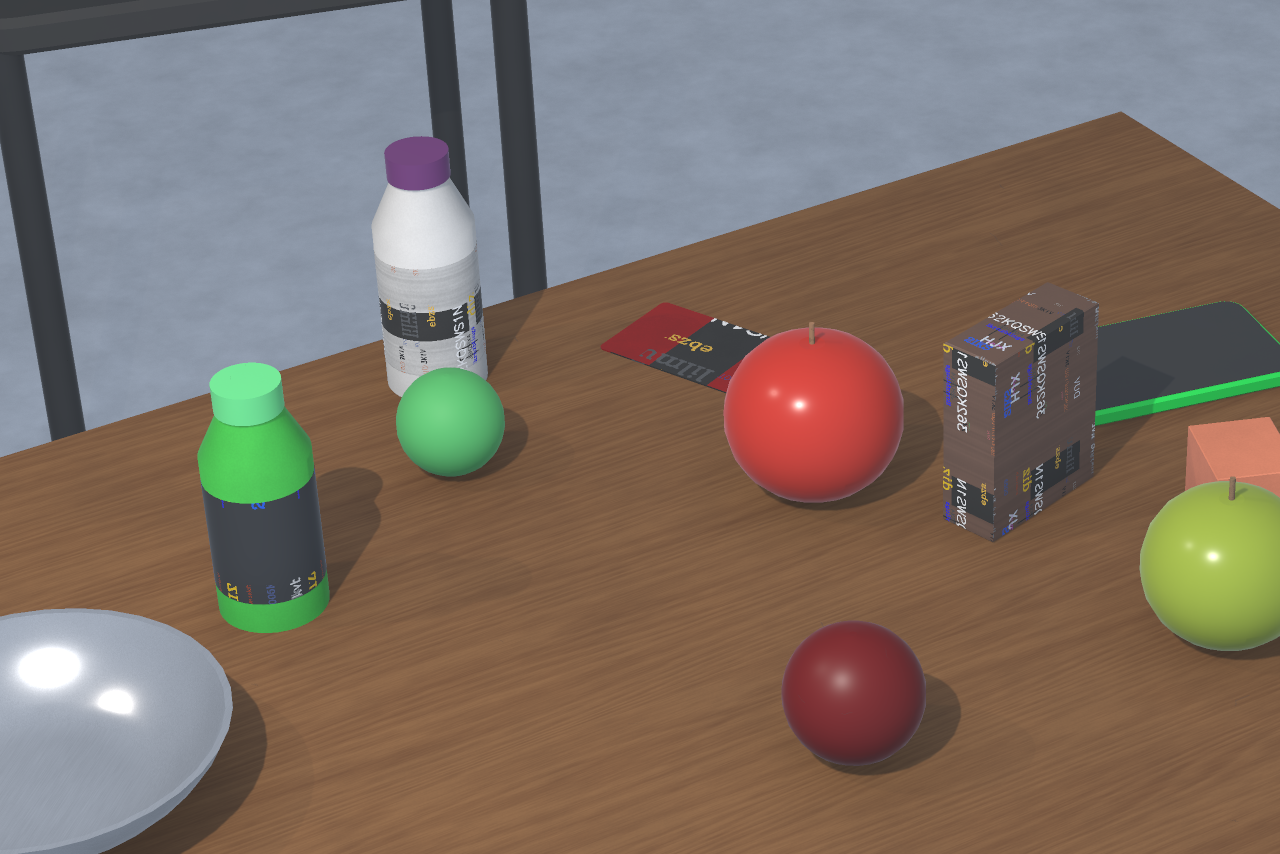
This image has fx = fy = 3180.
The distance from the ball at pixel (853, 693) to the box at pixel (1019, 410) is 20 centimetres.
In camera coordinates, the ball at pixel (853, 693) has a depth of 124 centimetres.
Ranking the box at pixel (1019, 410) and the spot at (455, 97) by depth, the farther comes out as the spot at (455, 97).
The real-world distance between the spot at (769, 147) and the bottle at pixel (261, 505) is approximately 181 centimetres.
